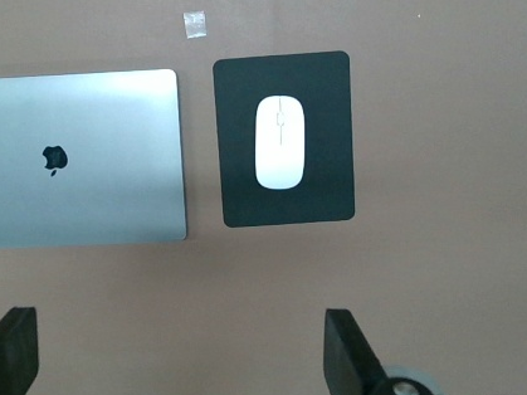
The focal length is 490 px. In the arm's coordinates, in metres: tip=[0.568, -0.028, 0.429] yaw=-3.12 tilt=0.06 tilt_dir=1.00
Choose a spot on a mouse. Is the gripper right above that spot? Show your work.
Mouse: pixel (279, 112)
Going straight down, the gripper lands at: (217, 137)
Gap right in the picture ≈ 0.077 m
Gap up in the picture ≈ 0.028 m
Picture right, in the arm's axes = (cos(yaw), sin(yaw)) = (cos(-3.12), sin(-3.12)) = (-1.000, -0.022)
Picture up, in the arm's axes = (-sin(yaw), cos(yaw)) = (0.022, -1.000)
Move = gap right × picture right + gap up × picture up = 0.077 × (-1.000, -0.022) + 0.028 × (0.022, -1.000) = (-0.076, -0.030) m
Target = tip + move = (0.568, -0.028) + (-0.076, -0.030) = (0.492, -0.058) m
Length of the move = √((-0.076)² + (-0.030)²) = 0.082 m
Lined up (within 0.02 m)? 0.082 ≥ 0.02, so no
